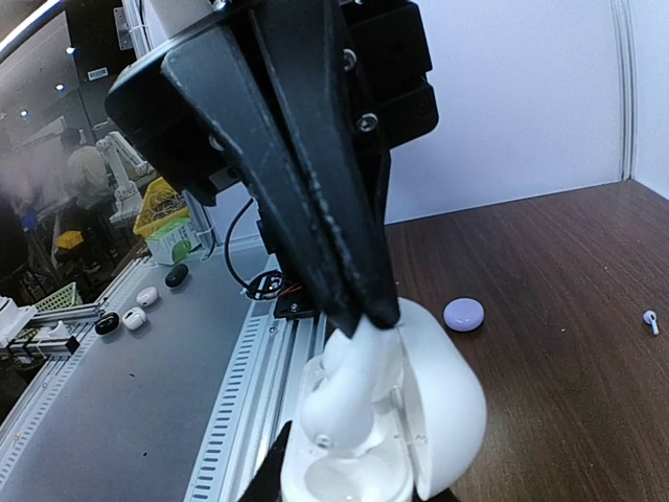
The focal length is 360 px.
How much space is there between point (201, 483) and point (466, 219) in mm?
592

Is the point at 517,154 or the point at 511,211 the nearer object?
the point at 511,211

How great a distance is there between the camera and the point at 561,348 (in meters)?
0.33

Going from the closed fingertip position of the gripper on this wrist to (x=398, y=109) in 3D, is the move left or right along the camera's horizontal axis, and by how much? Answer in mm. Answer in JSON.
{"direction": "right", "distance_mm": 18}

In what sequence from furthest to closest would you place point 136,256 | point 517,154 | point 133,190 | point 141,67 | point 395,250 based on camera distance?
point 133,190
point 136,256
point 517,154
point 395,250
point 141,67

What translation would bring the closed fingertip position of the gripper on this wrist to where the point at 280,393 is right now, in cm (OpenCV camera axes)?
(-6.9, 11.2, 28.8)

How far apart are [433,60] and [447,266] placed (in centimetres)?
38.4

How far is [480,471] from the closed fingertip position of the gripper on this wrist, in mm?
235

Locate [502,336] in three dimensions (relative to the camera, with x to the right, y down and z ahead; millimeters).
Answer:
(188, 101, 373)

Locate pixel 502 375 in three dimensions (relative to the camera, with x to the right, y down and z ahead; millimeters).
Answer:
(168, 132, 325)

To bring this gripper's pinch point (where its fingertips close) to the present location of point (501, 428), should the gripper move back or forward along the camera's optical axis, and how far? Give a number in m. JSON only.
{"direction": "forward", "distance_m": 0.182}

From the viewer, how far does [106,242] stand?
282.5cm

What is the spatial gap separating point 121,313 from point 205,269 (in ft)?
0.67

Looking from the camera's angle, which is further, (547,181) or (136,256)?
(136,256)

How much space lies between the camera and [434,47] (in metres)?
0.57

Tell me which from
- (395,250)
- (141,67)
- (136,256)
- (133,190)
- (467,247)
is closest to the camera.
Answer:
(141,67)

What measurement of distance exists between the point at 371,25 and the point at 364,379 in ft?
0.32

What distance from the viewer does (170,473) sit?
11.63 inches

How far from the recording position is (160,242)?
739 mm

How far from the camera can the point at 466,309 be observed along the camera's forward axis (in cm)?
40.2

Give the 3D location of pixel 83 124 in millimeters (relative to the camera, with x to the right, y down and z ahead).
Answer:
(-2388, -1150, 2568)

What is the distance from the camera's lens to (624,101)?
1.897 ft

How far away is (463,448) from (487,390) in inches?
11.95

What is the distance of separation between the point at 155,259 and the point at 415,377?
2.803 feet

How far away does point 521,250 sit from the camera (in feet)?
1.66

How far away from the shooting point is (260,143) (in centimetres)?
6.1
